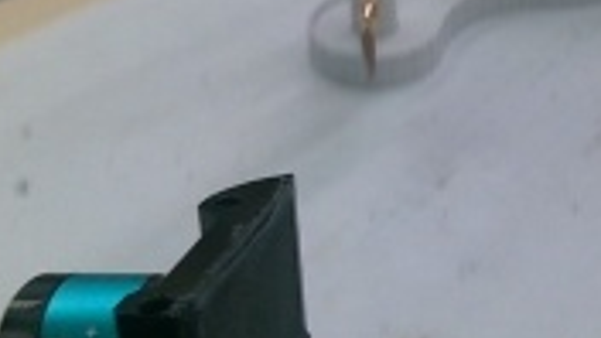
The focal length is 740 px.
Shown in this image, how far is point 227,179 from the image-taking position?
28.1cm

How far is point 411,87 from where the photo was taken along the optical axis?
1.019 ft

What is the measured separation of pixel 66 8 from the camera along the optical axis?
1.276ft

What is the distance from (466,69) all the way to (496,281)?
0.119 m

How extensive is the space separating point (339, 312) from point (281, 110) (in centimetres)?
10.5

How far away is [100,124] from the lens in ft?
1.031

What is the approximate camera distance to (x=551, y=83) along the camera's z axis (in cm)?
30.3

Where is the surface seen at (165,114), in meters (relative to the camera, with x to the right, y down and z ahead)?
(-0.051, -0.021, 0.315)

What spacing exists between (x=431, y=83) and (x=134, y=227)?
13.1cm

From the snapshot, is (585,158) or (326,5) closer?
(585,158)

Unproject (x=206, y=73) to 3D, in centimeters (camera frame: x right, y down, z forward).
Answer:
(-3.7, -4.0, 33.4)

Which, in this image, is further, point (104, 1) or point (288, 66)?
point (104, 1)

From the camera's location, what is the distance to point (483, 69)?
12.41 inches

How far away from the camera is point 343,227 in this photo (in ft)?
0.836

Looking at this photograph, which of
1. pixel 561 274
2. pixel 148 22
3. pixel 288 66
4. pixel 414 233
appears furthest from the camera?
pixel 148 22

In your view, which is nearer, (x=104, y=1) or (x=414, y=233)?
(x=414, y=233)

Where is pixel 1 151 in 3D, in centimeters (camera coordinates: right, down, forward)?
(-10.8, -0.6, 30.8)

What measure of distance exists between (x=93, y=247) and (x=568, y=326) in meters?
0.156

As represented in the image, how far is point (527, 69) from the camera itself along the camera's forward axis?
1.024ft

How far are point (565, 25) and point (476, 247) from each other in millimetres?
148

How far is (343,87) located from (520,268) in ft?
0.391

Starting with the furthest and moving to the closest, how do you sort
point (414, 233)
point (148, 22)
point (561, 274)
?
point (148, 22) → point (414, 233) → point (561, 274)

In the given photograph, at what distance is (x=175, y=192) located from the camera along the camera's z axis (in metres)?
0.279
